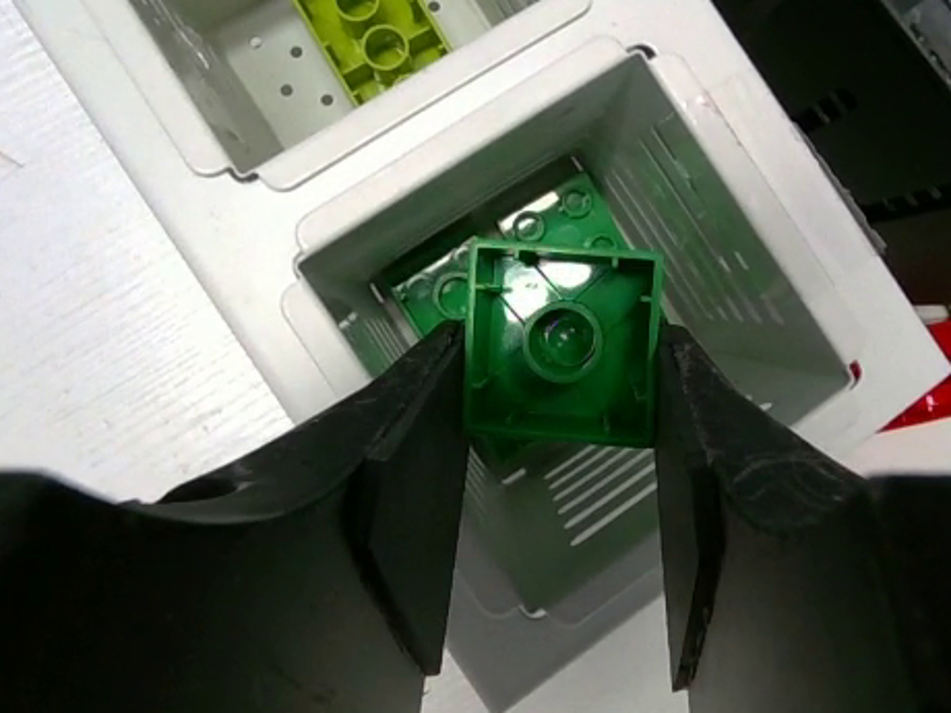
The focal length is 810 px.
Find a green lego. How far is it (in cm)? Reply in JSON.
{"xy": [563, 321], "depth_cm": 14.3}
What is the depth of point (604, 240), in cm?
23.6
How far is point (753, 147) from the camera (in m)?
0.15
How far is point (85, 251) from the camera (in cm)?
25.8
